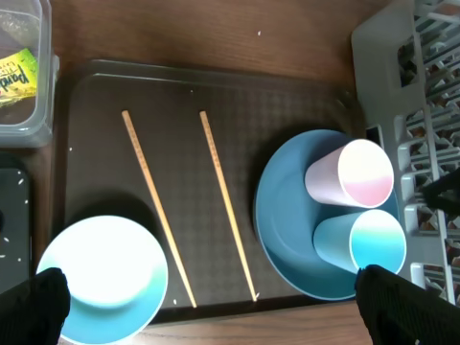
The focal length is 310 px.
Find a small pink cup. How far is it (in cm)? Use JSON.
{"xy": [349, 176], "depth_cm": 36.3}
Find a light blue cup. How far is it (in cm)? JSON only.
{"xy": [359, 239], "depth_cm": 37.1}
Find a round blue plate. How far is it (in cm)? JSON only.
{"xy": [289, 214], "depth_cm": 40.2}
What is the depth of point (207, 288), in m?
0.361
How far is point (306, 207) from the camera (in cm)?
41.0
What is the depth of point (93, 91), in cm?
35.8
